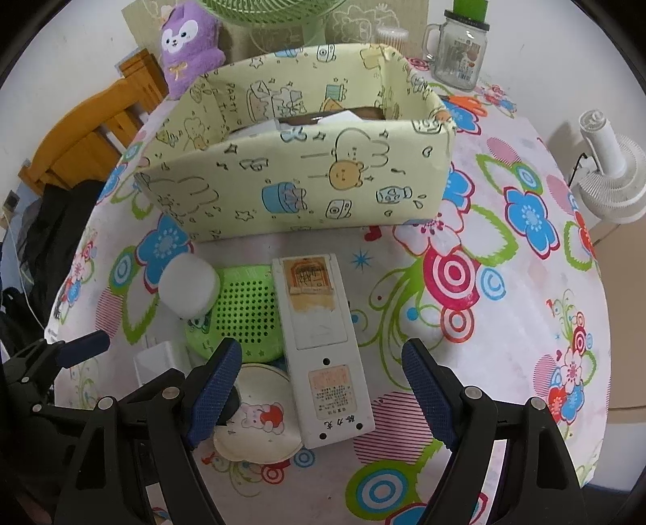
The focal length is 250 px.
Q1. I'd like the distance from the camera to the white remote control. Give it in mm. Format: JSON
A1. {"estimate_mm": 141}

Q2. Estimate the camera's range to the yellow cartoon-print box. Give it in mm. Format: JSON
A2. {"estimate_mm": 130}

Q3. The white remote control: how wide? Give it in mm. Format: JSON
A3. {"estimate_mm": 43}

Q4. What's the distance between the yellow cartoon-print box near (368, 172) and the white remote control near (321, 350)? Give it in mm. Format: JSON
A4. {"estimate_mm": 106}

